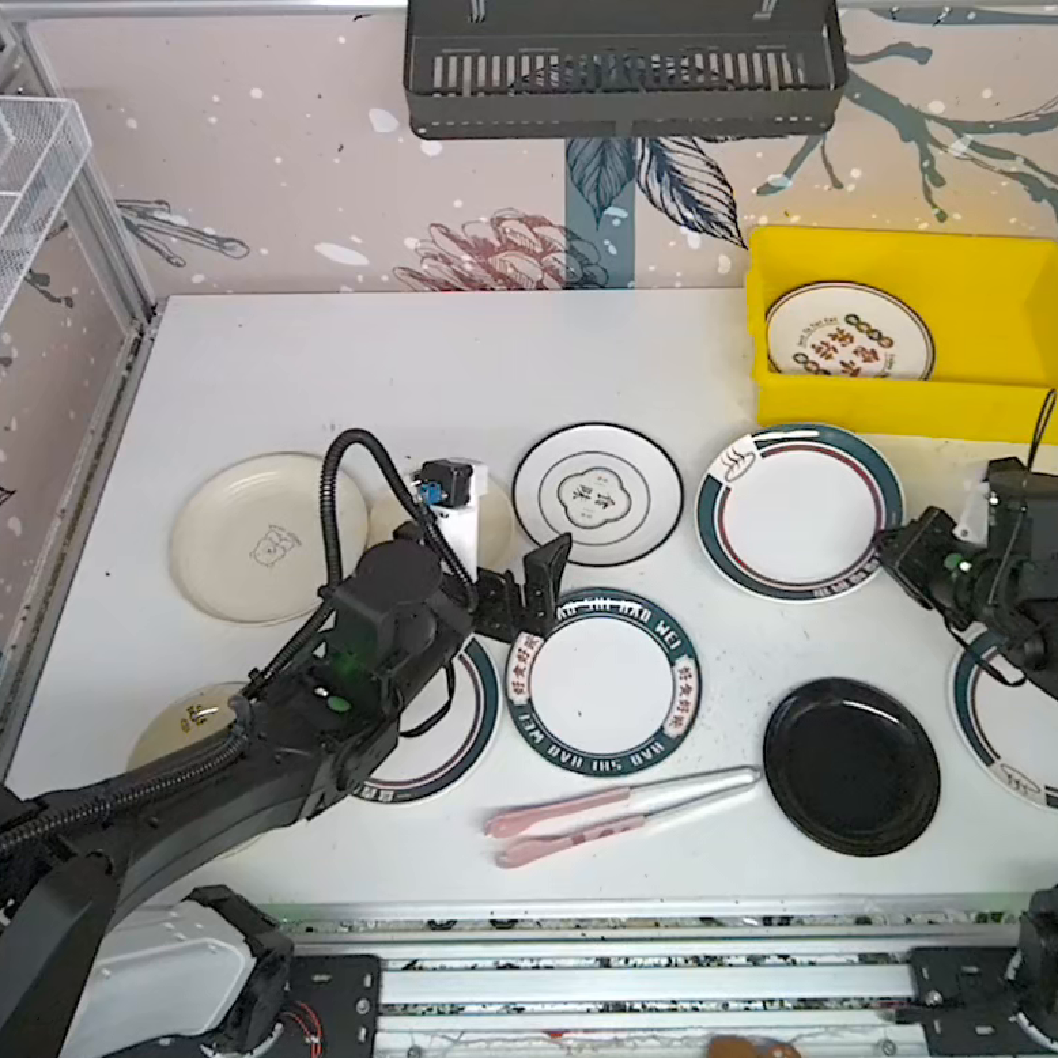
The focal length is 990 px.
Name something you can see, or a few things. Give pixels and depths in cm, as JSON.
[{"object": "pink white utensil", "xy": [501, 823], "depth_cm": 82.1}, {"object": "black hanging wire basket", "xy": [480, 76], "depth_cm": 96.7}, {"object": "aluminium rail base", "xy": [623, 1012], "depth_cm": 75.4}]
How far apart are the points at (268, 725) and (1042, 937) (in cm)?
53.4
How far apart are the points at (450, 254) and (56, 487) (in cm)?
53.3
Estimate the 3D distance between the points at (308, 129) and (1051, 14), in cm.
80.2
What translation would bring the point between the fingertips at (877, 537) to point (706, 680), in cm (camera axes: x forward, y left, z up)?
-2.7, 16.6, -12.7
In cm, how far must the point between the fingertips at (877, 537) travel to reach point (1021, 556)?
22.2
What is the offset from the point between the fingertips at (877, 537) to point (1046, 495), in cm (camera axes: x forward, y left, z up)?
-22.1, -5.1, 6.5
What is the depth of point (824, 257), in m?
1.221
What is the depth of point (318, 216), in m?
1.214
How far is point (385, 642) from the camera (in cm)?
64.6
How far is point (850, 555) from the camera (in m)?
0.949
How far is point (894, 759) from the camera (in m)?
0.867
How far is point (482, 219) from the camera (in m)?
1.222
